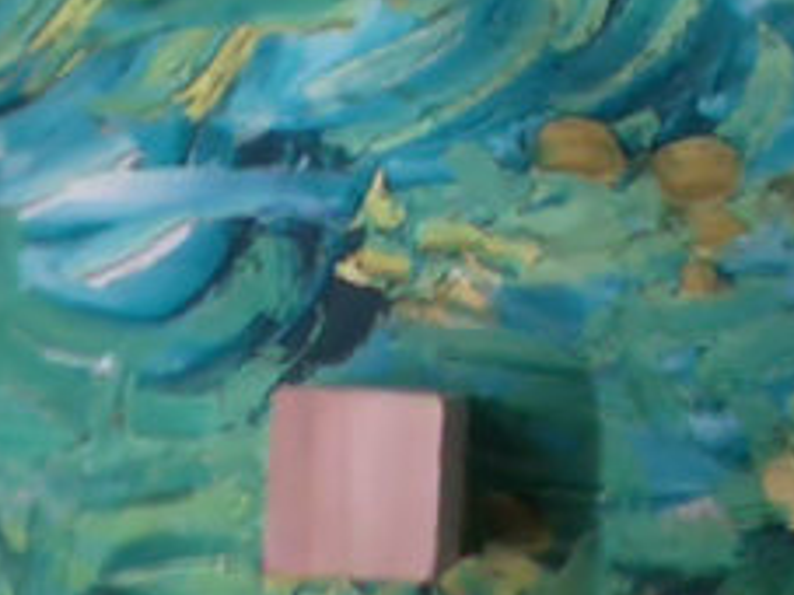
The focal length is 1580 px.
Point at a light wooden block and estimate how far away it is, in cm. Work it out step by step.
Location: (372, 442)
Endpoints: (365, 390), (365, 579)
Size in the image = 579 - 390 = 189 px
Physical size ~ 3.0 cm
Distance = focal length * physical size / size in the image = 1580 * 3.0 / 189 = 25.1 cm
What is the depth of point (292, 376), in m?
0.283
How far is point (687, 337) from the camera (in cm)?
27.4
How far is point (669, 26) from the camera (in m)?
0.278
